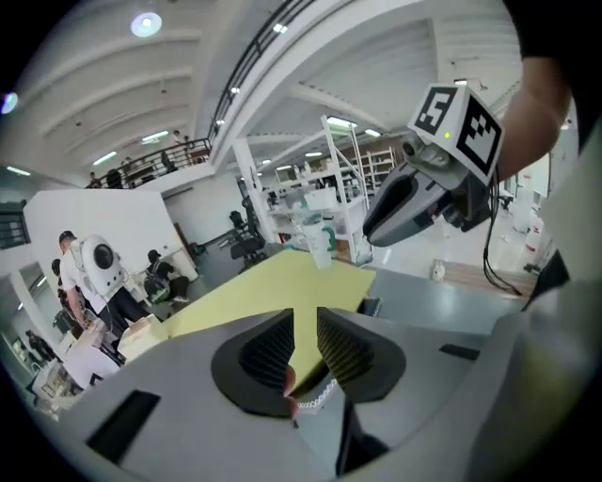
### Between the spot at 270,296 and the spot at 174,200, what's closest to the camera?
The spot at 270,296.

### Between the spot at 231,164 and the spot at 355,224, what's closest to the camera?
The spot at 355,224.

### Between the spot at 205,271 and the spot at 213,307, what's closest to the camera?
The spot at 213,307.

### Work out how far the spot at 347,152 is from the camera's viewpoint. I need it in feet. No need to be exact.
Approximately 18 ft.

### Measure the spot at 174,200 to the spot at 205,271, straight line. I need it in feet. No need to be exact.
Approximately 11 ft.

